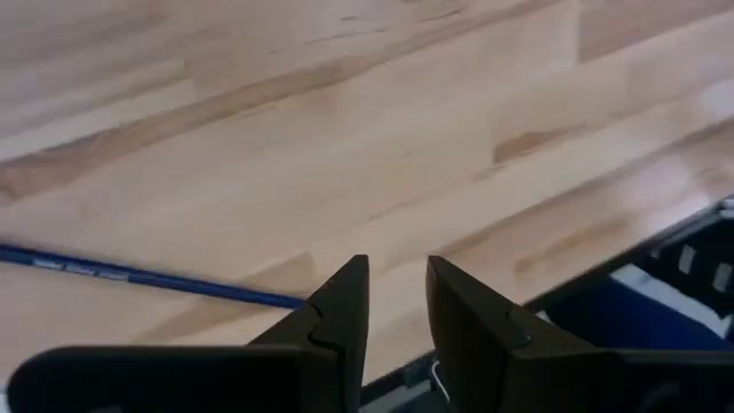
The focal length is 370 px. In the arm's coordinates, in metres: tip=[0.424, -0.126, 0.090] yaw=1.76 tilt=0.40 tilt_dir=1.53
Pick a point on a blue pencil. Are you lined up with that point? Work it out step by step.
Blue pencil: at (21, 256)
Spot straight below the gripper: (316, 171)
Error right in the image: about -0.130 m
Error up in the image: about -0.020 m
Image right, in the arm's axes = (cos(yaw), sin(yaw)) = (cos(1.76), sin(1.76)) = (-0.188, 0.982)
Image up, in the arm's axes = (-sin(yaw), cos(yaw)) = (-0.982, -0.188)
Move = error right * image right + error up * image up = -0.130 * (-0.188, 0.982) + (-0.020) * (-0.982, -0.188) = (0.044, -0.124) m
Target = tip + move = (0.424, -0.126) + (0.044, -0.124) = (0.468, -0.250) m
Distance to move = sqrt(0.044^2 + (-0.124)^2) = 0.132 m
Lined up (within 0.02 m)? 0.132 >= 0.02, so no
